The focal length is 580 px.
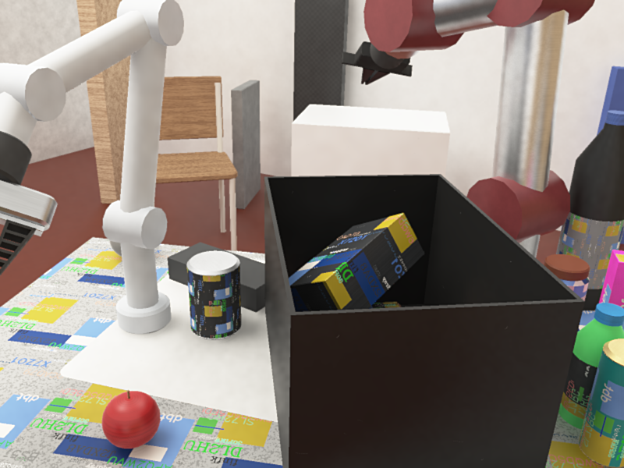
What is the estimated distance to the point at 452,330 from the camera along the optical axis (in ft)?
1.652

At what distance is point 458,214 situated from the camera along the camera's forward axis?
2.566ft

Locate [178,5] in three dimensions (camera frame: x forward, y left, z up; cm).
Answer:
(76.5, 17.6, 30.1)

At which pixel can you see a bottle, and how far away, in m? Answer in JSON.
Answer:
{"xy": [597, 205], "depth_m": 0.872}

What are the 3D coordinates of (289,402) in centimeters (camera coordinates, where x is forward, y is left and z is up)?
(51.1, 2.0, -14.8)

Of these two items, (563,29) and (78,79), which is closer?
(78,79)

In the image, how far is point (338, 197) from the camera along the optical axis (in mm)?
845

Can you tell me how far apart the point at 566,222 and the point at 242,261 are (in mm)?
526

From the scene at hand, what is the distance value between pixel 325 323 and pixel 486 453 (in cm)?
22.7

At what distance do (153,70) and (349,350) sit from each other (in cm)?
47.5

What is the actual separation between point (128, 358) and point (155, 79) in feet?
1.228

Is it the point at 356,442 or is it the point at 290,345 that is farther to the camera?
the point at 356,442

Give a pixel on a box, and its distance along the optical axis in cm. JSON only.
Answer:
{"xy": [356, 267], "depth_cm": 69.7}

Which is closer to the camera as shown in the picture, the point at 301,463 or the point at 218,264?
the point at 301,463

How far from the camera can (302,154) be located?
2.779m

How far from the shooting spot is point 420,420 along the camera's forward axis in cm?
53.8

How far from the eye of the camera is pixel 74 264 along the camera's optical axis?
104.5 centimetres

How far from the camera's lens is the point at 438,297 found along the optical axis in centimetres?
86.7

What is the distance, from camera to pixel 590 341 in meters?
0.649

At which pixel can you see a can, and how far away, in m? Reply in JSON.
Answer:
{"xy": [214, 295], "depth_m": 0.799}
